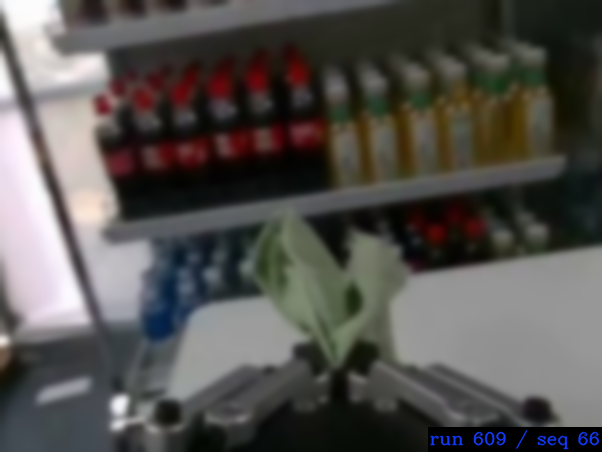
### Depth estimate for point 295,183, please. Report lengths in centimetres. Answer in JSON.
{"value_cm": 103}

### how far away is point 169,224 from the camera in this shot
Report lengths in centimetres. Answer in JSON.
{"value_cm": 102}

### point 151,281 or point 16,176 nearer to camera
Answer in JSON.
{"value": "point 151,281"}

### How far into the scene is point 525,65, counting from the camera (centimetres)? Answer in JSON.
{"value_cm": 95}

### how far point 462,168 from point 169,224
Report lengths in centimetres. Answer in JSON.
{"value_cm": 55}

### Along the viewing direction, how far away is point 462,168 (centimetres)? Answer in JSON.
{"value_cm": 102}

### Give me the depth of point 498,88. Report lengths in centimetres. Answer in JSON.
{"value_cm": 97}

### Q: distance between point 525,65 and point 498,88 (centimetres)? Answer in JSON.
{"value_cm": 6}

